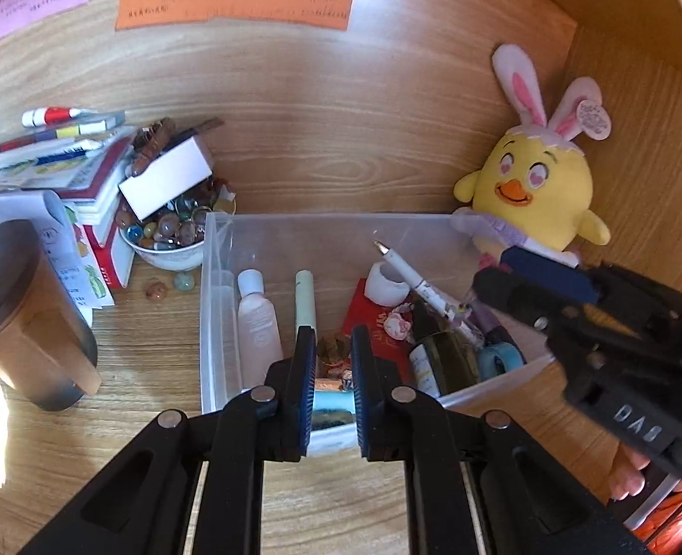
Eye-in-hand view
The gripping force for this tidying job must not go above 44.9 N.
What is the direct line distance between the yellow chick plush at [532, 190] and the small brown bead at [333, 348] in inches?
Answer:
10.2
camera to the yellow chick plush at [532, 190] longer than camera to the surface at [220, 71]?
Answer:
yes
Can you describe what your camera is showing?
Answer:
Black gripper jaws reach toward a bin of assorted small items on a wood-grain surface, with a bowl of beads, a stack of books and papers, a brown cup-like container and a yellow plush toy with bunny ears around it.
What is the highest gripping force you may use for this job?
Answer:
The highest gripping force I may use is 44.9 N.
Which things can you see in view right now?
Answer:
I can see a bin of small items, a pink bottle, a pen, a dark glass-like jar, a bowl of beads, a white box, books and papers, a brown container, a plush toy and black gripper parts.
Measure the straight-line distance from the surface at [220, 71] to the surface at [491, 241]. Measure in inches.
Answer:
11.9
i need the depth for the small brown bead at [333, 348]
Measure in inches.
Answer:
8.6
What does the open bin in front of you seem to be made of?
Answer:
It seems to be made of clear, translucent plastic.
